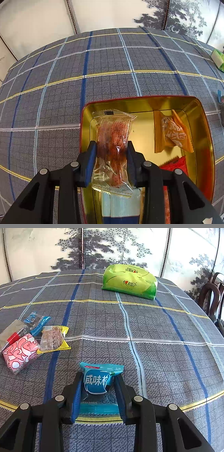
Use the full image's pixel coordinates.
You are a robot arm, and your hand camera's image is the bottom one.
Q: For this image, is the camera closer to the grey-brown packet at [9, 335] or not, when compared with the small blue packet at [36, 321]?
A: yes
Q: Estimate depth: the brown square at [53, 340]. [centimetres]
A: 13.2
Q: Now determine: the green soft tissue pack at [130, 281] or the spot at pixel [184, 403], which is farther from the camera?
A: green soft tissue pack at [130, 281]
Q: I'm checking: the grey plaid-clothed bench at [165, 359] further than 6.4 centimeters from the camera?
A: yes
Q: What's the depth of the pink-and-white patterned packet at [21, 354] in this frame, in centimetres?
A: 10.8
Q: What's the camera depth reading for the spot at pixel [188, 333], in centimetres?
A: 21.1
